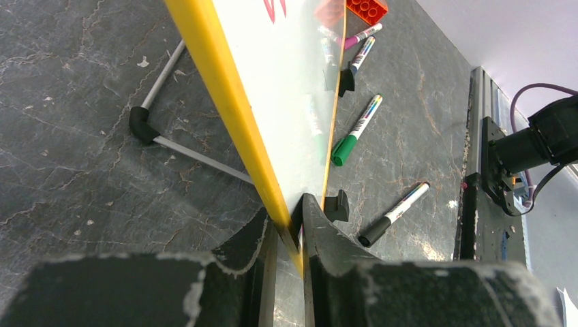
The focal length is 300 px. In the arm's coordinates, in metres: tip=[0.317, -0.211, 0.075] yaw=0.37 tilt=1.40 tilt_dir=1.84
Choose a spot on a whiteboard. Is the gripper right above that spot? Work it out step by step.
Whiteboard: pixel (283, 51)
Going straight down, the gripper lands at: (289, 201)
Error right in the picture ≈ -0.038 m
Error up in the picture ≈ 0.023 m
Picture right, in the arm's axes = (cos(yaw), sin(yaw)) = (cos(0.37), sin(0.37)) = (0.932, 0.362)
Picture up, in the arm's axes = (-sin(yaw), cos(yaw)) = (-0.362, 0.932)
Move = error right * picture right + error up * picture up = -0.038 * (0.932, 0.362) + 0.023 * (-0.362, 0.932) = (-0.044, 0.008) m
New position = tip + move = (0.317, -0.211) + (-0.044, 0.008) = (0.273, -0.203) m
Distance to move = sqrt((-0.044)^2 + 0.008^2) = 0.045 m
Lined up (within 0.02 m)? 0.045 >= 0.02, so no
